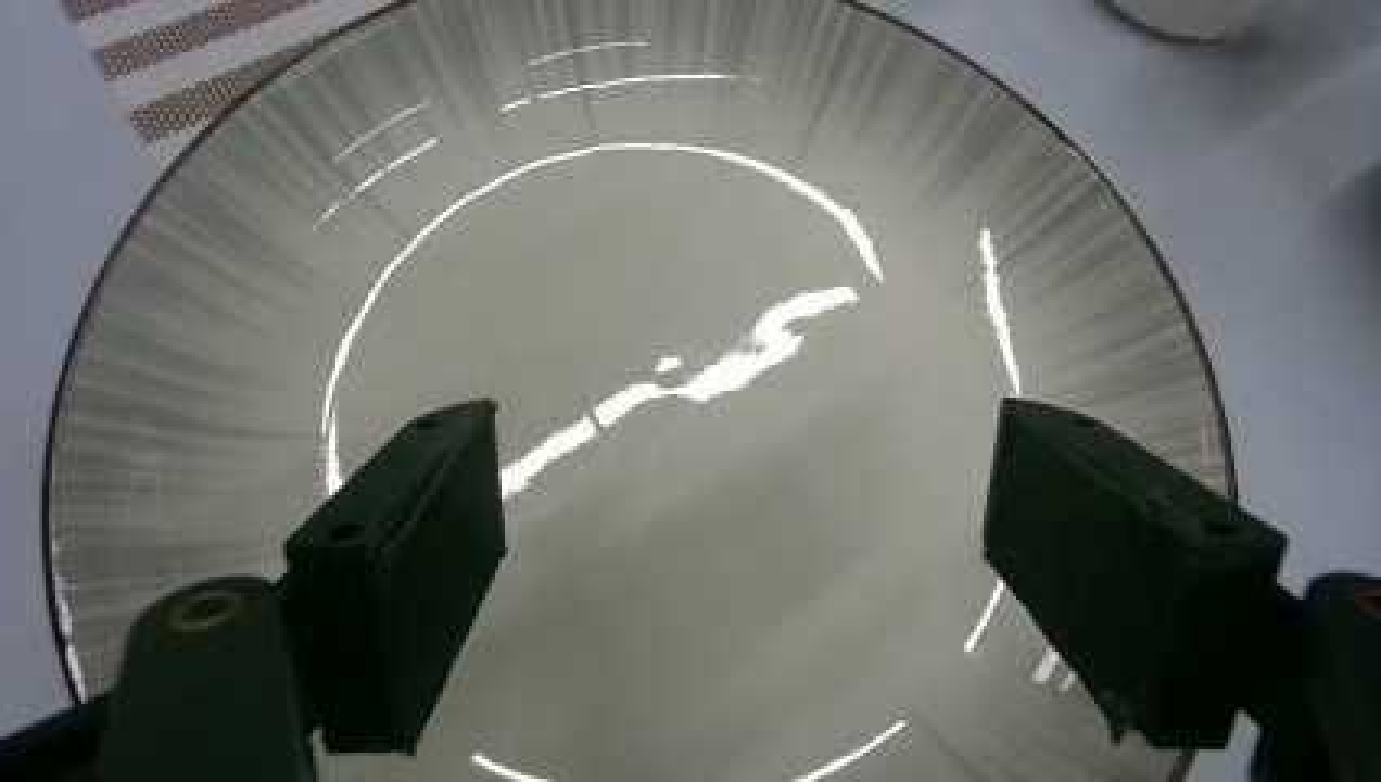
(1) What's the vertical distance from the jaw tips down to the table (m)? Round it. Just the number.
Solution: 0.04
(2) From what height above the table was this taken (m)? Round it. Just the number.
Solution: 0.14
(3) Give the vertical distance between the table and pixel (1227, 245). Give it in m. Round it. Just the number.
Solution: 0.00
